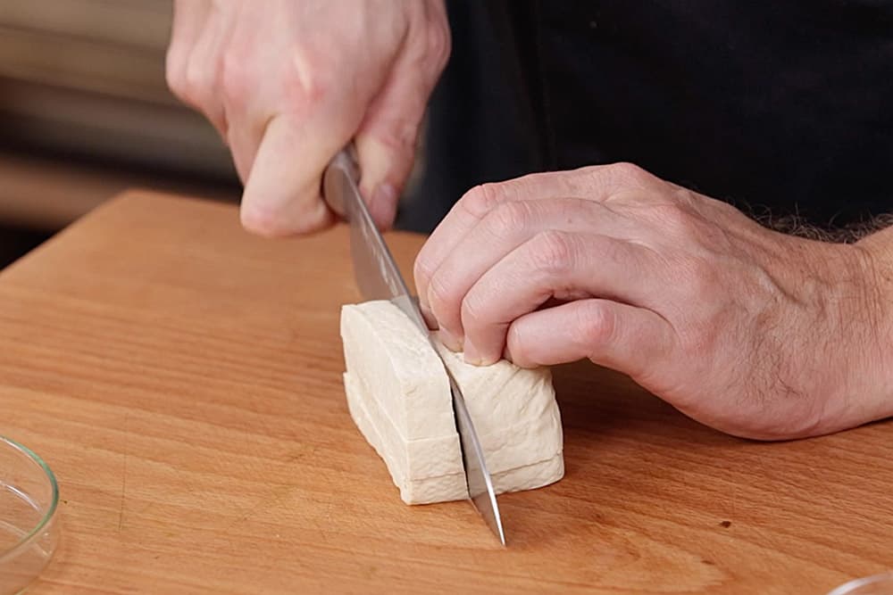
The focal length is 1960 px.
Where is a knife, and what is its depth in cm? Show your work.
Pixel: (395, 288)
Edge pixels: (330, 162), (504, 542)
Apparent size = √((504 − 330)² + (542 − 162)²) = 418 px
Actual size ≈ 15.5 cm
Depth = focal length × actual size / apparent size = 1960 × 15.5 / 418 = 72.7 cm
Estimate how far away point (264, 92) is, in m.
0.754
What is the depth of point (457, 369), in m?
0.652
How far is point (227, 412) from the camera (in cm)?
69.8
